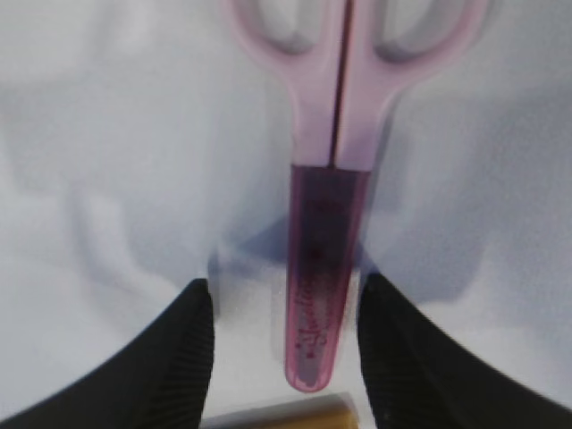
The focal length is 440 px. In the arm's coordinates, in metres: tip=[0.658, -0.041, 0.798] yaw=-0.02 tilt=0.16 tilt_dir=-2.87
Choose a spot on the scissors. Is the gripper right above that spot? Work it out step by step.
Scissors: at (329, 223)
Spot straight below the gripper: (283, 289)
Gap right in the picture: about 0.012 m
Gap up in the picture: about 0.024 m
Picture right, in the arm's axes = (cos(yaw), sin(yaw)) = (cos(-0.02), sin(-0.02)) = (1.000, -0.020)
Picture up, in the arm's axes = (-sin(yaw), cos(yaw)) = (0.020, 1.000)
Move = gap right * picture right + gap up * picture up = 0.012 * (1.000, -0.020) + 0.024 * (0.020, 1.000) = (0.012, 0.024) m
Goal = tip + move = (0.658, -0.041) + (0.012, 0.024) = (0.670, -0.017) m
Length of the move = sqrt(0.012^2 + 0.024^2) = 0.027 m
Lined up (within 0.02 m)? 0.027 >= 0.02, so no
